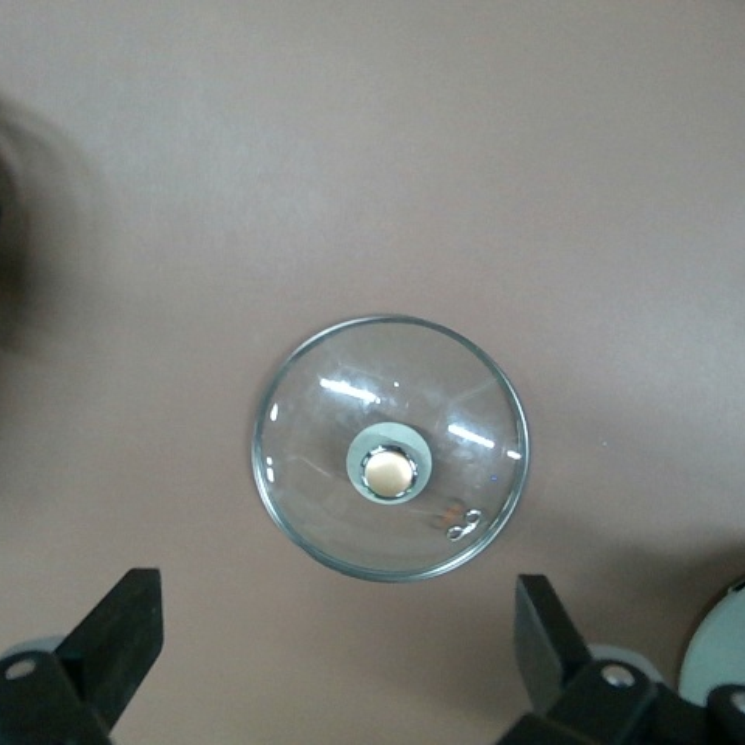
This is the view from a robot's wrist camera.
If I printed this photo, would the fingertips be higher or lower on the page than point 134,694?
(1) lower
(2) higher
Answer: (2)
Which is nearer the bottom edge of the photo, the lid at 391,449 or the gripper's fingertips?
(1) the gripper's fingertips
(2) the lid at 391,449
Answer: (1)
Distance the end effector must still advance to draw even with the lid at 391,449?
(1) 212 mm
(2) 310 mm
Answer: (2)
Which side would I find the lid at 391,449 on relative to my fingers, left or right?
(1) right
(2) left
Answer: (1)
